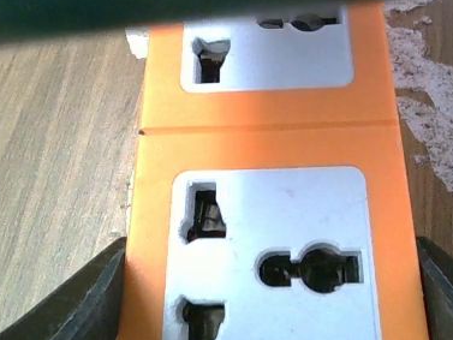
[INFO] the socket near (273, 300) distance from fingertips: 2.0 centimeters
